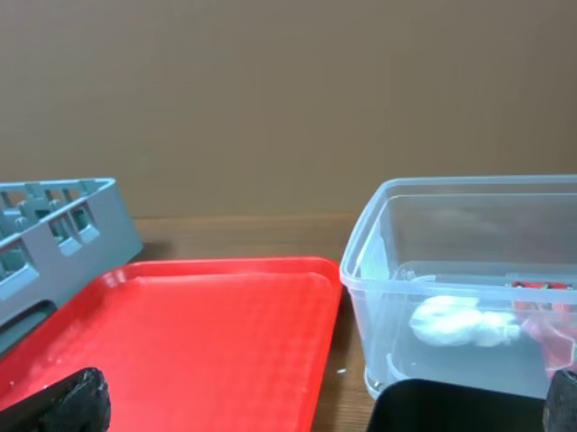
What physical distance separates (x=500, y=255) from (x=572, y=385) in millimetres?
361

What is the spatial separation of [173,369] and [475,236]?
29.3cm

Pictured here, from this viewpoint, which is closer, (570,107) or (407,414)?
(407,414)

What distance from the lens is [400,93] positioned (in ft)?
1.769

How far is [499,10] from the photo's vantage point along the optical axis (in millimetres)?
472

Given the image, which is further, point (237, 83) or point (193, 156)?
point (193, 156)

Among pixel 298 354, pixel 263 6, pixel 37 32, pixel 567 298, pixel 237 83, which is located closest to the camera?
pixel 567 298

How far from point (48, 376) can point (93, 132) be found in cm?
39.6

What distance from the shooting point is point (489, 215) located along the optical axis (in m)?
0.396

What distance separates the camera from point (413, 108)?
0.543 metres

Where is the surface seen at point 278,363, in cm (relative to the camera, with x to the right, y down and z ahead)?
(-0.7, 12.1, 37.2)

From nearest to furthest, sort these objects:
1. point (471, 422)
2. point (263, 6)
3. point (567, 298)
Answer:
point (567, 298)
point (471, 422)
point (263, 6)

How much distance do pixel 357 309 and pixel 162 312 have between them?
250 mm

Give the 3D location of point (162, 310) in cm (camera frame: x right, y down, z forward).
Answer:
(-12.8, 9.7, 47.7)

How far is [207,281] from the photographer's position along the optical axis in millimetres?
515

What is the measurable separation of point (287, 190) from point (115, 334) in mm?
293

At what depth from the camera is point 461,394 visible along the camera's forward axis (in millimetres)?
260

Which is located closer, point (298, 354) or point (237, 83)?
point (298, 354)

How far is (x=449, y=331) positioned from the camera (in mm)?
275

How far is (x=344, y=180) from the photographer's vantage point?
61.0cm

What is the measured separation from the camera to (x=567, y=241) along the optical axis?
1.251ft

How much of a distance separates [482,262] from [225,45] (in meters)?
0.401

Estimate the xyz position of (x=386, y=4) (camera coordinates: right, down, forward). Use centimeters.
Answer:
(11.0, -23.6, 50.4)
